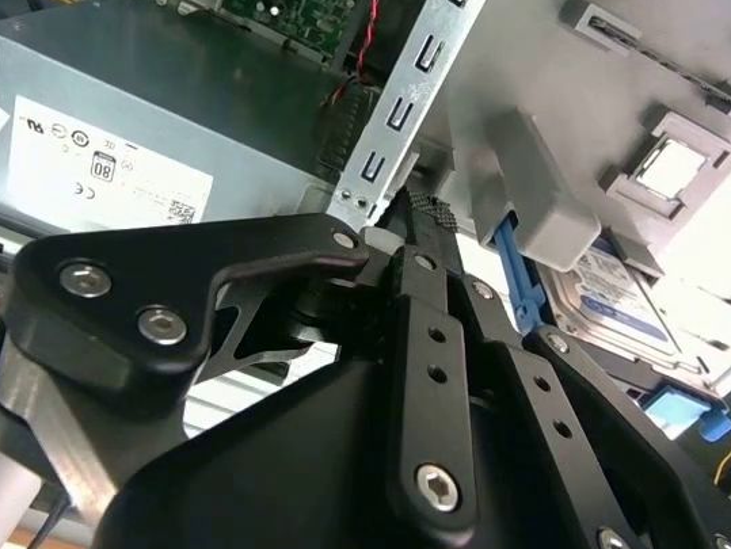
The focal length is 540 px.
Comparing how far the surface at (384,313) and the surface at (533,92) are from the camera, the nearer is the surface at (384,313).
Measured from the camera, the surface at (714,128) is 13 in away.
The depth of the surface at (64,29) is 8 in.
Along the camera's viewing axis, the surface at (23,141) is 8 in out.
The depth of the surface at (388,277) is 5 in.
